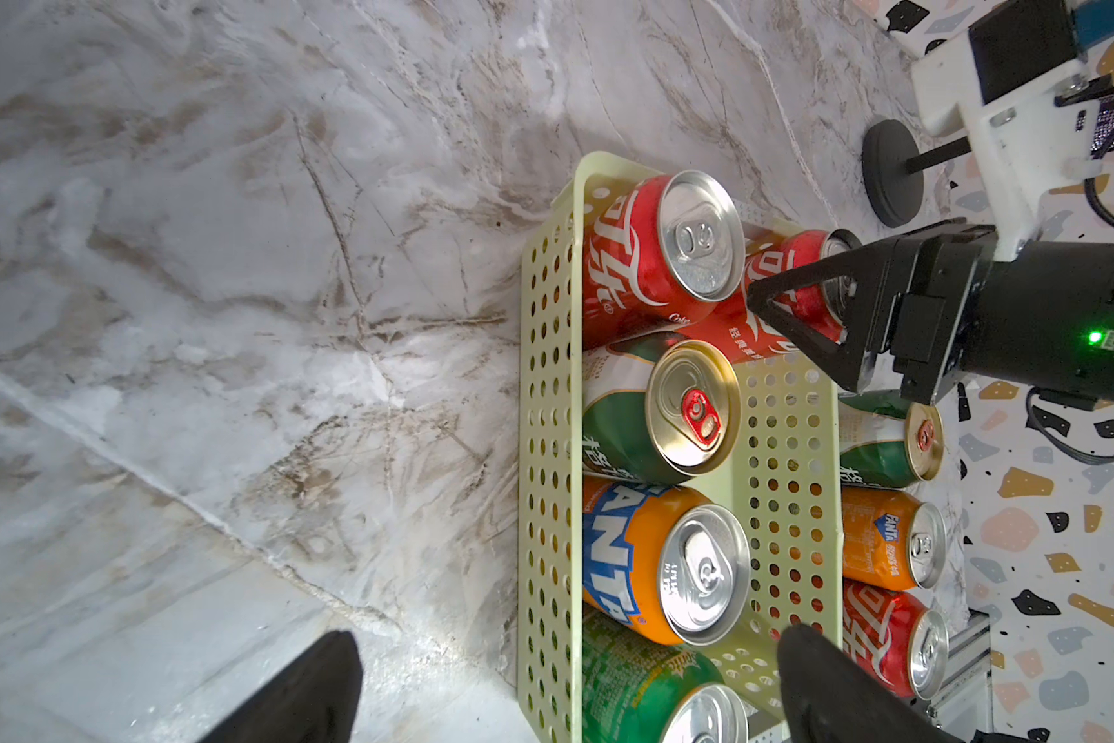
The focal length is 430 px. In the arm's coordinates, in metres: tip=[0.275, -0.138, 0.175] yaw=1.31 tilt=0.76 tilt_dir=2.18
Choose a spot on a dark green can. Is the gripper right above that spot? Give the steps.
Dark green can: at (662, 714)
Spot straight below the gripper: (411, 528)
Offset right in the picture ≈ 0.076 m
Offset up in the picture ≈ -0.059 m
Picture right, in the arm's axes = (cos(yaw), sin(yaw)) = (cos(1.31), sin(1.31)) = (0.258, 0.966)
Picture up, in the arm's axes = (-sin(yaw), cos(yaw)) = (-0.966, 0.258)
Move = offset right × picture right + offset up × picture up = 0.076 × (0.258, 0.966) + (-0.059) × (-0.966, 0.258) = (0.077, 0.058) m
Goal = tip + move = (0.275, -0.138) + (0.077, 0.058) = (0.352, -0.080) m
Distance to move = √(0.077² + 0.058²) = 0.096 m
Lined up (within 0.02 m)? 0.096 ≥ 0.02, so no
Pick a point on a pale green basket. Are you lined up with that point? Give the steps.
Pale green basket: at (775, 482)
Spot straight below the gripper: (411, 528)
Offset right in the picture ≈ 0.254 m
Offset up in the picture ≈ 0.014 m
Picture right, in the arm's axes = (cos(yaw), sin(yaw)) = (cos(1.31), sin(1.31)) = (0.258, 0.966)
Picture up, in the arm's axes = (-sin(yaw), cos(yaw)) = (-0.966, 0.258)
Move = offset right × picture right + offset up × picture up = 0.254 × (0.258, 0.966) + 0.014 × (-0.966, 0.258) = (0.052, 0.249) m
Goal = tip + move = (0.275, -0.138) + (0.052, 0.249) = (0.327, 0.111) m
Distance to move = √(0.052² + 0.249²) = 0.254 m
Lined up (within 0.02 m)? 0.254 ≥ 0.02, so no
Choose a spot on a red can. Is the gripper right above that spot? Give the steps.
Red can: at (895, 636)
Spot straight below the gripper: (411, 528)
Offset right in the picture ≈ 0.282 m
Offset up in the picture ≈ -0.075 m
Picture right, in the arm's axes = (cos(yaw), sin(yaw)) = (cos(1.31), sin(1.31)) = (0.258, 0.966)
Picture up, in the arm's axes = (-sin(yaw), cos(yaw)) = (-0.966, 0.258)
Move = offset right × picture right + offset up × picture up = 0.282 × (0.258, 0.966) + (-0.075) × (-0.966, 0.258) = (0.145, 0.253) m
Goal = tip + move = (0.275, -0.138) + (0.145, 0.253) = (0.420, 0.115) m
Distance to move = √(0.145² + 0.253²) = 0.292 m
Lined up (within 0.02 m)? 0.292 ≥ 0.02, so no
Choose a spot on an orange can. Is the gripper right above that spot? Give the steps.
Orange can: at (895, 525)
Spot straight below the gripper: (411, 528)
Offset right in the picture ≈ 0.280 m
Offset up in the picture ≈ -0.008 m
Picture right, in the arm's axes = (cos(yaw), sin(yaw)) = (cos(1.31), sin(1.31)) = (0.258, 0.966)
Picture up, in the arm's axes = (-sin(yaw), cos(yaw)) = (-0.966, 0.258)
Move = offset right × picture right + offset up × picture up = 0.280 × (0.258, 0.966) + (-0.008) × (-0.966, 0.258) = (0.080, 0.268) m
Goal = tip + move = (0.275, -0.138) + (0.080, 0.268) = (0.355, 0.130) m
Distance to move = √(0.080² + 0.268²) = 0.280 m
Lined up (within 0.02 m)? 0.280 ≥ 0.02, so no
